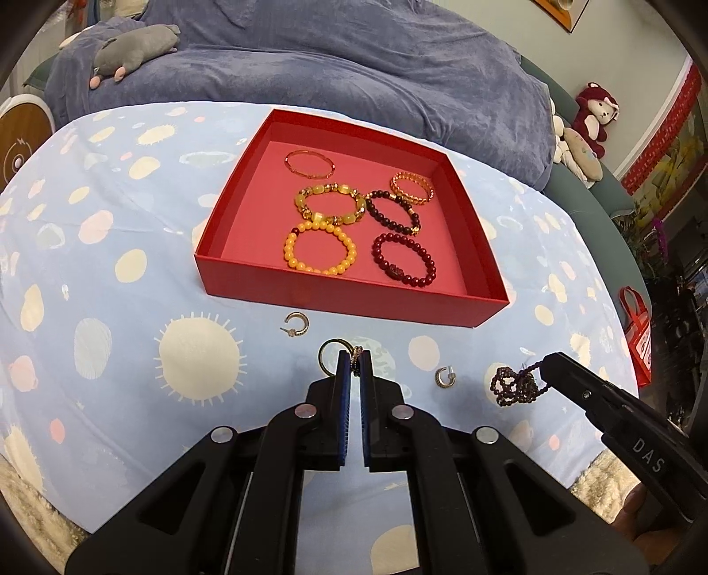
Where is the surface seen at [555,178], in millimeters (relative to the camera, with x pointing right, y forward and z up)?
(975, 979, 528)

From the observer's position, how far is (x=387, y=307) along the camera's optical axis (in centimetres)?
20.1

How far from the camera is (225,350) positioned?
0.17 metres

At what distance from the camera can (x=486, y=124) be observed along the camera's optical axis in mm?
860

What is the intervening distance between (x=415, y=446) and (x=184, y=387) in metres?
0.15

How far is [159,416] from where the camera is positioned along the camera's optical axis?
129mm

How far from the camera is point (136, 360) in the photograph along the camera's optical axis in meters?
0.14

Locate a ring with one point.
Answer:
(330, 350)

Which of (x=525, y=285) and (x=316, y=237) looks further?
(x=525, y=285)

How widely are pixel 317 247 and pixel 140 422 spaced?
0.20 meters

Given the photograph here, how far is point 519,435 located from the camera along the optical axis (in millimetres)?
191

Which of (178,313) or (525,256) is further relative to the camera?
(525,256)

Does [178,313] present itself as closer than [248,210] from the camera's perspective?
Yes

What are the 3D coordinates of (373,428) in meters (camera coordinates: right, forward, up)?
(0.006, 0.074, -0.043)

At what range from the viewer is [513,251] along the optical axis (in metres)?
0.34

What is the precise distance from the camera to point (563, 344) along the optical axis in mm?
274

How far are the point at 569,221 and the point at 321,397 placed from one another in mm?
755
